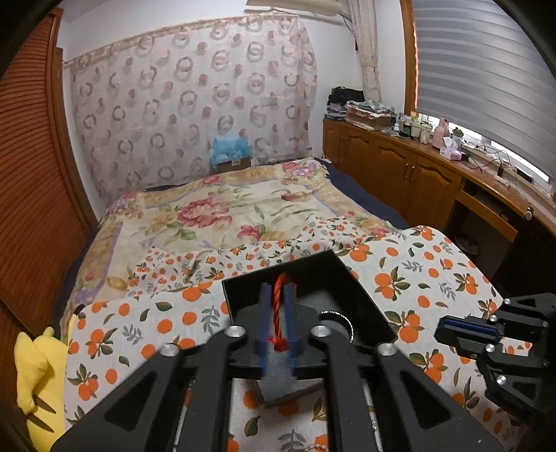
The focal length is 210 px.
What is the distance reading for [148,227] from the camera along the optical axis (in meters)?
0.904

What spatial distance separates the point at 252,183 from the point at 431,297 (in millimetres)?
1112

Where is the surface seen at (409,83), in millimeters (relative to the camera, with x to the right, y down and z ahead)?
(1139, -1318, 1217)

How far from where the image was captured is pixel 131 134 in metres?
1.394

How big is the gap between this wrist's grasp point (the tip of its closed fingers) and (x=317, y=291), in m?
0.140

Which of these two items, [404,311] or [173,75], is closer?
[404,311]

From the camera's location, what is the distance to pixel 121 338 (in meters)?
0.200

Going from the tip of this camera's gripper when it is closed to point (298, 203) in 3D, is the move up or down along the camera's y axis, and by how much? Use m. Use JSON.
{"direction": "up", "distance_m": 0.193}

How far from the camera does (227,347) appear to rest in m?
0.071

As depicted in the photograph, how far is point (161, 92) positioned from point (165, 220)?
127.7cm

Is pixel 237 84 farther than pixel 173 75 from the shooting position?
Yes

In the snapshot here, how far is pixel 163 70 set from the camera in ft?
3.912

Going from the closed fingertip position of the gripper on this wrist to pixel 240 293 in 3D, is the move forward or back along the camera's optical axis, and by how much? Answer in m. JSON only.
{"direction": "forward", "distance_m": 0.090}

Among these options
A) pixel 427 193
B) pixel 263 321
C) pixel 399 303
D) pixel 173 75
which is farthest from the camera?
pixel 173 75

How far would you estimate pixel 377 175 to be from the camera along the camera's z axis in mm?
1539

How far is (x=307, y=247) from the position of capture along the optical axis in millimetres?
627

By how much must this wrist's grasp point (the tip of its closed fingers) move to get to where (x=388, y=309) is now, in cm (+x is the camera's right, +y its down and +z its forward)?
(14.0, 5.8, 10.3)

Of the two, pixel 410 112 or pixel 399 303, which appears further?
pixel 410 112

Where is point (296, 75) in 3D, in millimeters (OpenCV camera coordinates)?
(180, -1503, 1578)

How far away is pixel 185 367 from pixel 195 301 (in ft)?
0.673

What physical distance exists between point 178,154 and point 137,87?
78.8 cm

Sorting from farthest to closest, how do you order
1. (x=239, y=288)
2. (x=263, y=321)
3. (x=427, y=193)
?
(x=427, y=193), (x=239, y=288), (x=263, y=321)

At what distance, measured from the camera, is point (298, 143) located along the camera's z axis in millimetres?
1989

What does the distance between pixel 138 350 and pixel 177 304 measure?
0.084m

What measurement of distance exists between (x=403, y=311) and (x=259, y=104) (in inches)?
78.30

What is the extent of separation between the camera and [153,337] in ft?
0.683

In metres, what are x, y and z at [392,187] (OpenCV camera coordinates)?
(0.871, -0.371, 1.421)
